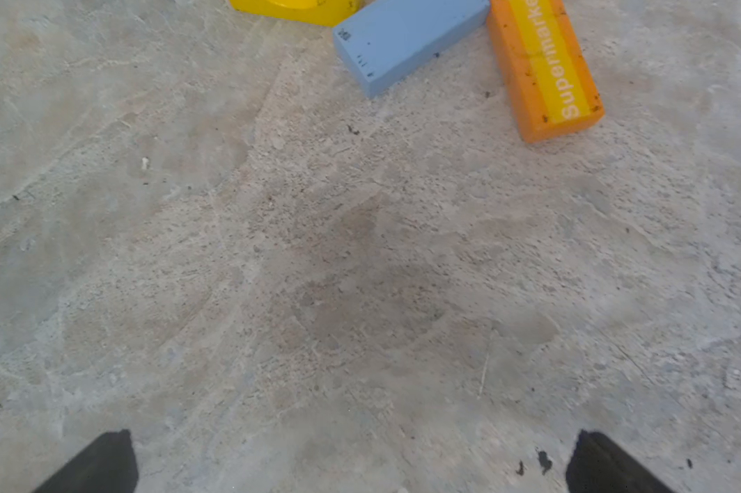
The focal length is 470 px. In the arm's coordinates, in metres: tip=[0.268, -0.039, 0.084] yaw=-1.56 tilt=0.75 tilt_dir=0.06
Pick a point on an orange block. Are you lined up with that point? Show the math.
Orange block: pixel (550, 84)
Spot straight below the gripper: (358, 402)
Offset right in the image ≈ 0.077 m
Offset up in the image ≈ 0.110 m
Image right, in the arm's axes = (cos(yaw), sin(yaw)) = (cos(-1.56), sin(-1.56)) = (0.011, -1.000)
Image up, in the arm's axes = (-sin(yaw), cos(yaw)) = (1.000, 0.011)
Move = offset right · image right + offset up · image up = 0.077 · (0.011, -1.000) + 0.110 · (1.000, 0.011) = (0.111, -0.076) m
New position = tip + move = (0.268, -0.039) + (0.111, -0.076) = (0.379, -0.115) m
Distance to move = √(0.111² + (-0.076)²) = 0.135 m
Lined up (within 0.02 m)? 0.135 ≥ 0.02, so no
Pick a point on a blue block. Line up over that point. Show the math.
Blue block: pixel (434, 9)
Spot straight below the gripper: (358, 402)
Offset right in the image ≈ 0.034 m
Offset up in the image ≈ 0.144 m
Image right, in the arm's axes = (cos(yaw), sin(yaw)) = (cos(-1.56), sin(-1.56)) = (0.011, -1.000)
Image up, in the arm's axes = (-sin(yaw), cos(yaw)) = (1.000, 0.011)
Move = offset right · image right + offset up · image up = 0.034 · (0.011, -1.000) + 0.144 · (1.000, 0.011) = (0.144, -0.032) m
New position = tip + move = (0.268, -0.039) + (0.144, -0.032) = (0.412, -0.071) m
Distance to move = √(0.144² + (-0.032)²) = 0.148 m
Lined up to begin with (within 0.02 m)? 0.148 ≥ 0.02, so no
